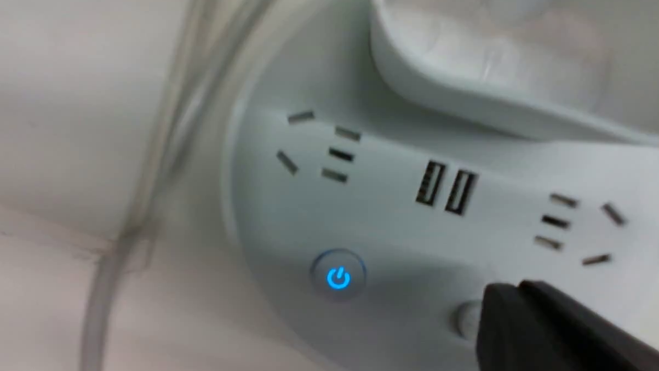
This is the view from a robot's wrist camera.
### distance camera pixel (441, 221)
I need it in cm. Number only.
14.2

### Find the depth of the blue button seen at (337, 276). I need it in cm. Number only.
14.6

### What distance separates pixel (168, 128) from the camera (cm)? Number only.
14.9

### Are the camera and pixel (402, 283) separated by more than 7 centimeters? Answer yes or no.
Yes.

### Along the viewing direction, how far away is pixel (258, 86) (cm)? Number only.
14.4

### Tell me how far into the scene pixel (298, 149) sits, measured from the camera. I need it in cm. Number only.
14.3

